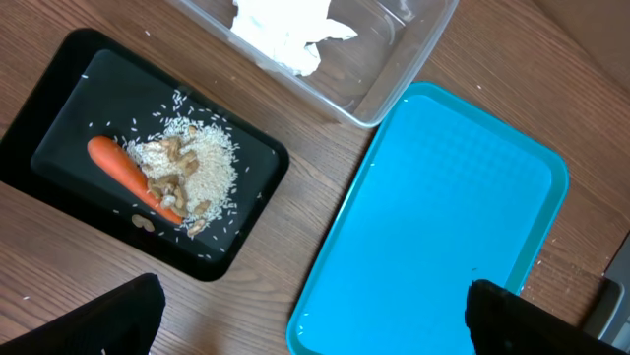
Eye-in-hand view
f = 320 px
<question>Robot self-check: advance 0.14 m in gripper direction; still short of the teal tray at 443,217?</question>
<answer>Yes</answer>
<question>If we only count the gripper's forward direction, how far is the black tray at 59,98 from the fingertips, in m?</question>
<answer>0.292</answer>
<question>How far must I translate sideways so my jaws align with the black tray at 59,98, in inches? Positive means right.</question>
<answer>-11.6</answer>
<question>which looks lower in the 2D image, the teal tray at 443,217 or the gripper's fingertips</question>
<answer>The gripper's fingertips</answer>
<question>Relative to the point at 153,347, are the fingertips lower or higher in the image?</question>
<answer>Higher</answer>
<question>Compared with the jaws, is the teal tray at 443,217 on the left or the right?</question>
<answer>right</answer>
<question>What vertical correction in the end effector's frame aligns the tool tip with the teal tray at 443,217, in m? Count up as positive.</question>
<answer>-0.179</answer>
